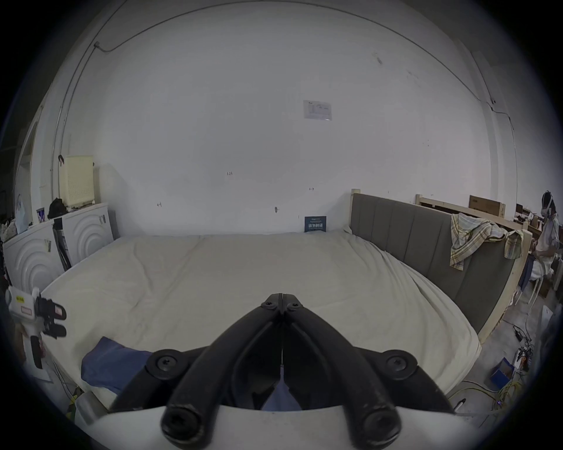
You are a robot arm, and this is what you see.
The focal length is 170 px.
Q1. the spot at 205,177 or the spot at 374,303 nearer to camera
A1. Closer: the spot at 374,303

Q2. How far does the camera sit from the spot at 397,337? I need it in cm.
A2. I'd say 31.2 cm.

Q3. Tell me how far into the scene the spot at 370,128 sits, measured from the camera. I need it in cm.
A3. About 113.9 cm.

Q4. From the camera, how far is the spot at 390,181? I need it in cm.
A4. Its depth is about 127.3 cm.

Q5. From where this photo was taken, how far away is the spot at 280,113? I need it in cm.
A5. Looks like 106.5 cm.

